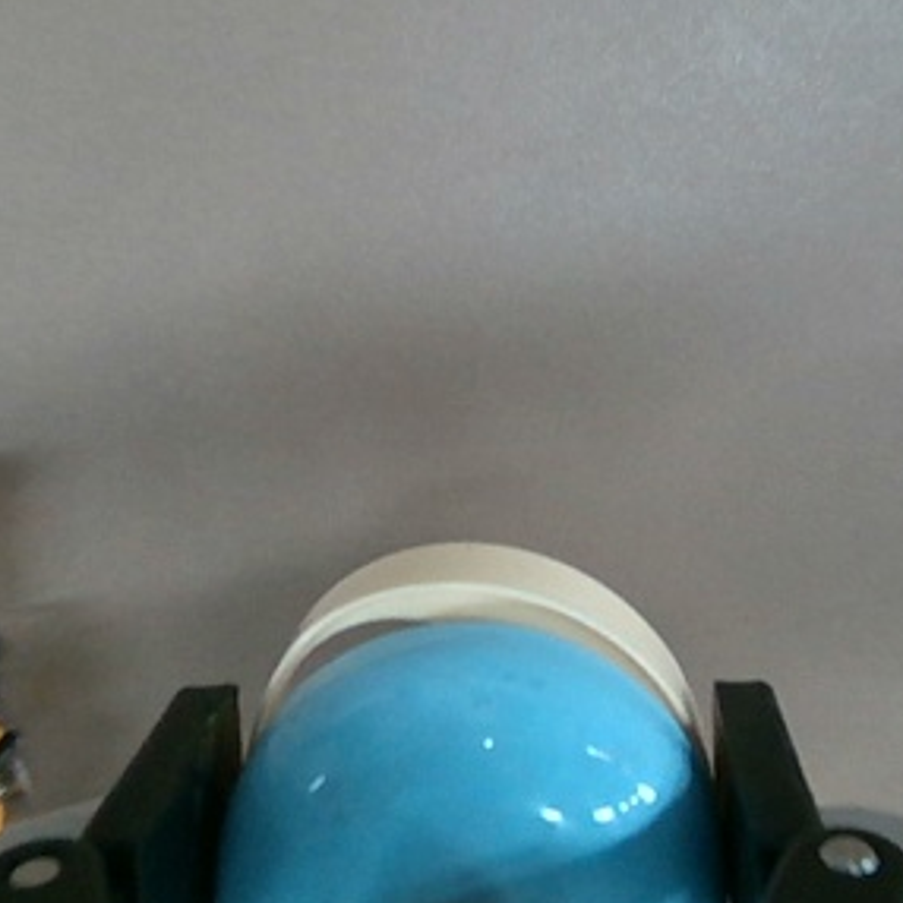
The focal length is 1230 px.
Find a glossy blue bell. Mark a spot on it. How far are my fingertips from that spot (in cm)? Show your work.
Where the fingertips would meet: at (472, 737), depth ≈ 16.4 cm
Glossy blue bell: at (468, 838), depth ≈ 12.1 cm
Forward = object depth - fingertip depth = 12.1 - 16.4 = -4.3 cm
Right of the fingertips ≈ 0.2 cm
Down from the fingertips ≈ -0.5 cm
Straight-line distance = sqrt(forward^2 + right^2 + down^2) = sqrt((-4.3)^2 + 0.2^2 + (-0.5)^2) = 4.3 cm
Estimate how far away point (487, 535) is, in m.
0.26
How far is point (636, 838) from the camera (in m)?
0.13
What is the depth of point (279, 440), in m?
0.26
